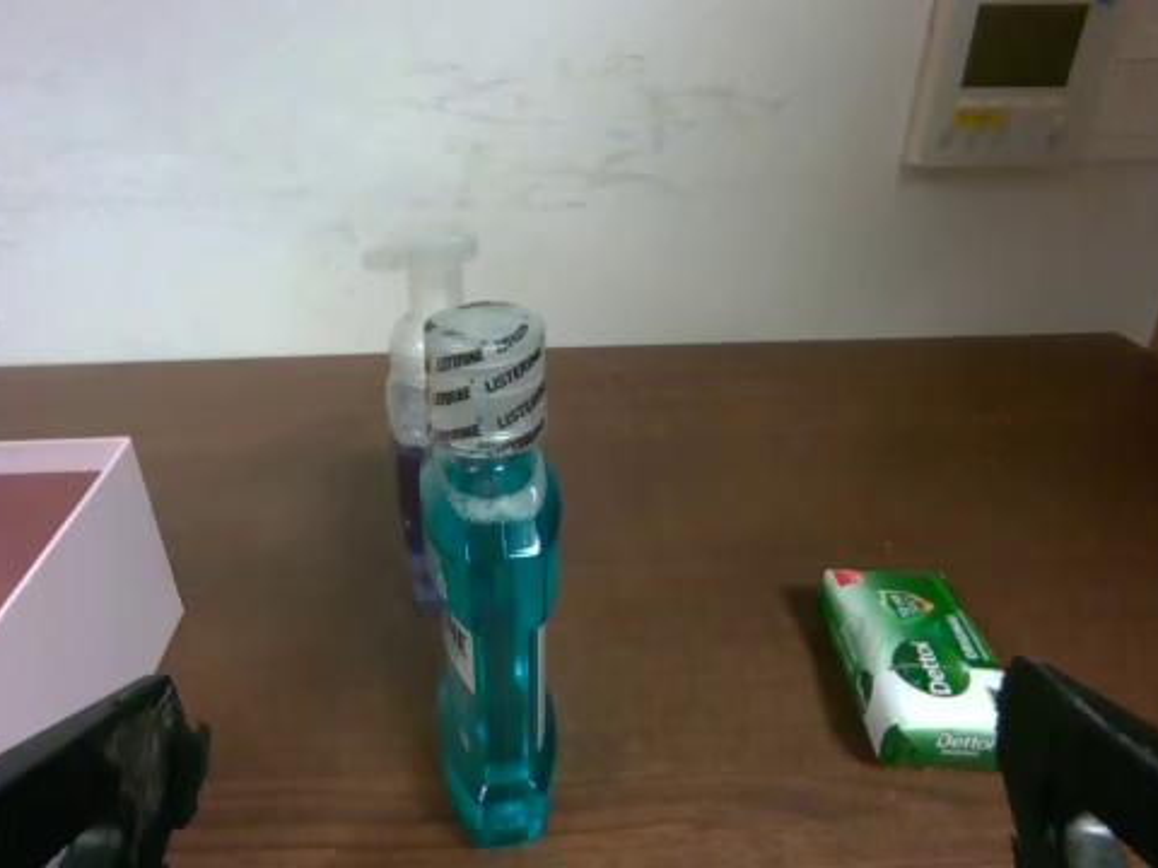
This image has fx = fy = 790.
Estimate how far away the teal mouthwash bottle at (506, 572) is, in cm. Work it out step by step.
Actual size ≈ 3.3 cm
Endpoints: (435, 578), (555, 568)
Size in the image = √((555 − 435)² + (578 − 568)²) = 120 px
Distance from the camera = focal length × actual size / size in the image = 790 × 3.3 / 120 = 21.7 cm
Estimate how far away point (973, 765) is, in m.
0.282
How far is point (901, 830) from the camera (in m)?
0.267
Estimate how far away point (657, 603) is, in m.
0.368
